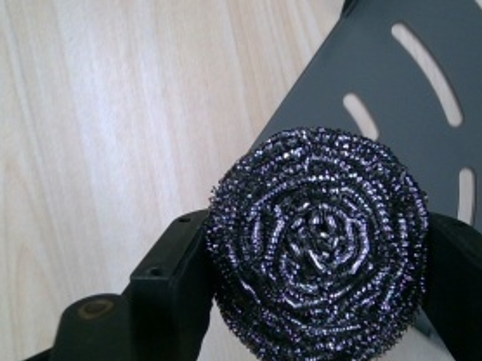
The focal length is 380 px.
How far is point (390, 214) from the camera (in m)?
0.08
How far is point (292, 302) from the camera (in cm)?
7.4
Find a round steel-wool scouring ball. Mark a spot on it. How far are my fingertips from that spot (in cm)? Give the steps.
Where the fingertips would meet: pixel (308, 237), depth: about 11.2 cm
Round steel-wool scouring ball: pixel (316, 226), depth: about 7.5 cm
Forward = object depth - fingertip depth = 7.5 - 11.2 = -3.7 cm
Right of the fingertips: about -0.1 cm
Down from the fingertips: about -0.5 cm
Distance = sqrt(forward^2 + right^2 + down^2) = sqrt((-3.7)^2 + (-0.1)^2 + (-0.5)^2) = 3.7 cm
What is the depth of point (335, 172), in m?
0.08
